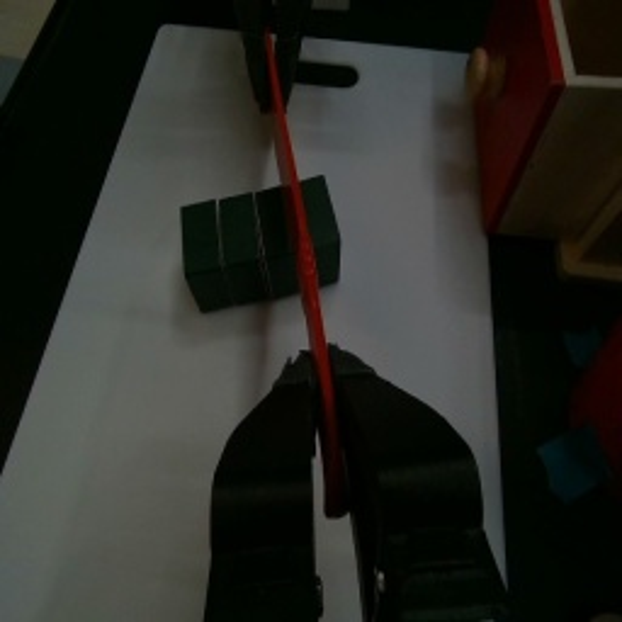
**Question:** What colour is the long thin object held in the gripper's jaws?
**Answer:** Red

**Question:** Determine whether point (472, 263) is positioned farther from the camera than the spot @ (253, 244).
**Answer:** Yes.

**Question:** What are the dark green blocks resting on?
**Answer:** The dark green blocks are resting on a white board or sheet.

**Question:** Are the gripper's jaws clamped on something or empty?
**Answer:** They are clamped on a long thin object.

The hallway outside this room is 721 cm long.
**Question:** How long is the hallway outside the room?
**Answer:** 721 cm

